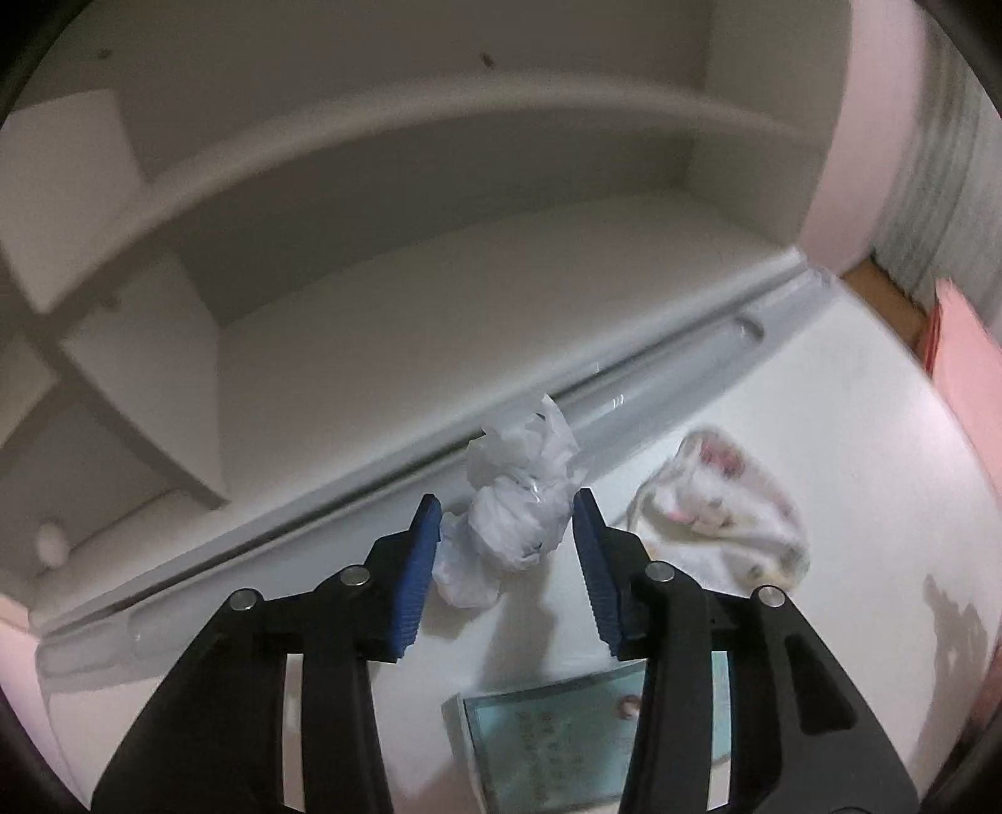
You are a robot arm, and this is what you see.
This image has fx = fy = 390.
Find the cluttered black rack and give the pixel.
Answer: I can't tell, because I don't see any cluttered black rack.
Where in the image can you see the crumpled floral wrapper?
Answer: (721,520)
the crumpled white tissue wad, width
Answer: 3.0 cm.
